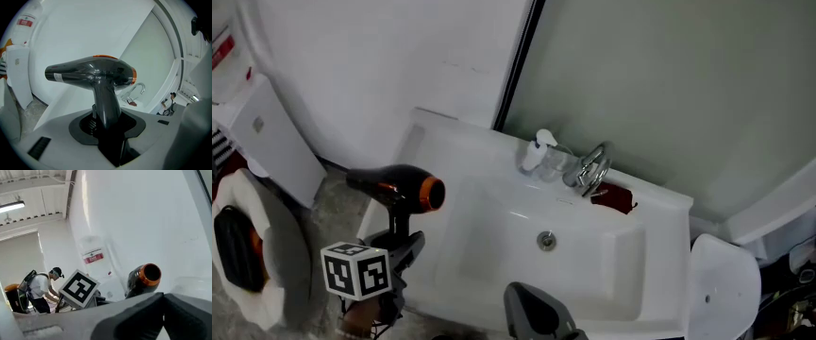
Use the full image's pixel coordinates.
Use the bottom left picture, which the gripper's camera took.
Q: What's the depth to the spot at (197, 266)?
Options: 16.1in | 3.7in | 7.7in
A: 16.1in
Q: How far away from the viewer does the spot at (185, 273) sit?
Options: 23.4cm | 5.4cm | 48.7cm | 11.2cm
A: 48.7cm
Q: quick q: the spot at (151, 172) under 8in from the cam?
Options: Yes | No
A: No
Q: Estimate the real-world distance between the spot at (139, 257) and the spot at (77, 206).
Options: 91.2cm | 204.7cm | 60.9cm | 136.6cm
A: 204.7cm
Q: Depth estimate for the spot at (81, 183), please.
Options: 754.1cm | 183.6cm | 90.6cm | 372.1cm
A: 183.6cm
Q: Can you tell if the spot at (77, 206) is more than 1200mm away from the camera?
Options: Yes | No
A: Yes
